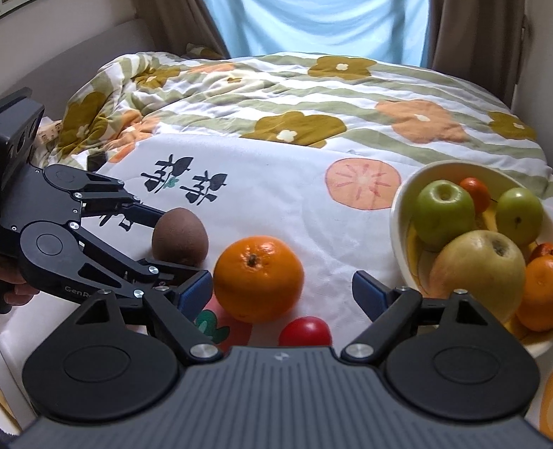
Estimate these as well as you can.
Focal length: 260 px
[INFO] the spot at column 226, row 328 z-depth: 7.1 inches.
[INFO] depth reading for the spot at column 454, row 78: 33.2 inches.
[INFO] the spot at column 296, row 89 depth estimate: 33.3 inches.
[INFO] depth at the spot at column 317, row 300: 7.4 inches.
[INFO] nearer item, the spot at column 160, row 93 vs the spot at column 415, row 147: The spot at column 415, row 147.
[INFO] the spot at column 326, row 334 depth from viewpoint: 5.9 inches.
